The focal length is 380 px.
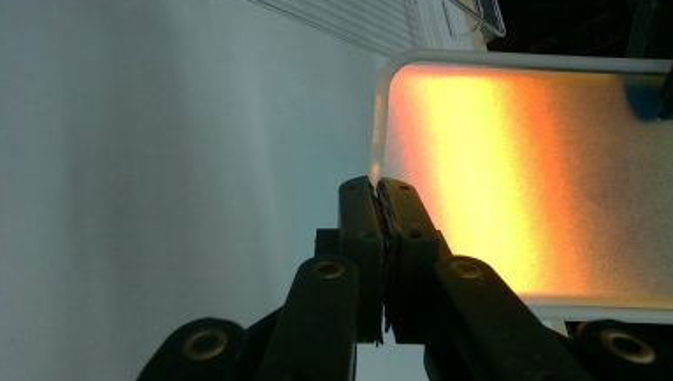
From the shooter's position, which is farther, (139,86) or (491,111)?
(139,86)

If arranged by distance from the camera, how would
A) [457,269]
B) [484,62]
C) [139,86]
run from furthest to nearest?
1. [139,86]
2. [484,62]
3. [457,269]

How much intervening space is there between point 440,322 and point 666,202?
9.3cm

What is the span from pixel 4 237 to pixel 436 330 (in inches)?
5.63

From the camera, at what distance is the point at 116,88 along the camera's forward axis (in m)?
0.17

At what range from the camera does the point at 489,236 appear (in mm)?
123

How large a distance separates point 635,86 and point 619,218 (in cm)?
4.0

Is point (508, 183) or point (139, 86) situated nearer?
point (508, 183)

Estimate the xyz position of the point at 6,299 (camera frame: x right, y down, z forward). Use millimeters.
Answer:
(-108, 36, 126)

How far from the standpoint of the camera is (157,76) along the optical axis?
180 mm

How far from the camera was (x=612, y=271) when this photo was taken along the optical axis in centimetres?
11.6

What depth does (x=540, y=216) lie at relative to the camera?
12.0 centimetres

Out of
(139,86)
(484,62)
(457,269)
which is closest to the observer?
(457,269)

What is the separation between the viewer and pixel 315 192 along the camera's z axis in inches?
8.94

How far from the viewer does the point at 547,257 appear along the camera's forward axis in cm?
12.0

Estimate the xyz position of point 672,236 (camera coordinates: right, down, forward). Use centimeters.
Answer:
(10.2, 1.4, 11.4)

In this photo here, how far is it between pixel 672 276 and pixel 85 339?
0.19m

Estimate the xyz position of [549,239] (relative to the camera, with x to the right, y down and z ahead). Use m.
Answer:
(0.067, 0.016, 0.120)

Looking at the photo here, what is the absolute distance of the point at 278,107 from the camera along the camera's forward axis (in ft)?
0.74

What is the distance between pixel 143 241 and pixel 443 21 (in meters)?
0.38

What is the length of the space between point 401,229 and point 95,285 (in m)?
0.12

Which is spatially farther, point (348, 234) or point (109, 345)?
point (109, 345)

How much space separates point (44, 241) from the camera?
0.14m
